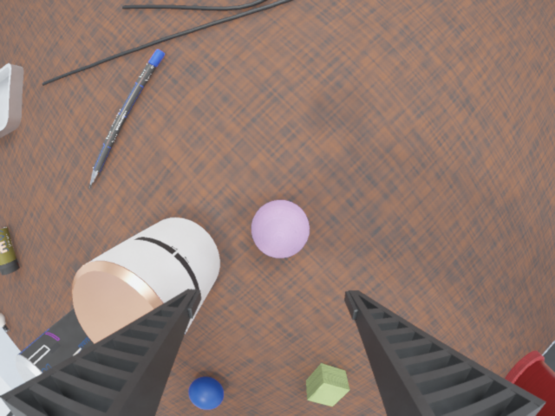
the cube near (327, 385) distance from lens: 22 centimetres
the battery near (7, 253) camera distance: 22 centimetres
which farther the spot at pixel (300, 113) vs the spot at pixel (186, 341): the spot at pixel (186, 341)
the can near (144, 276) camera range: 12 centimetres
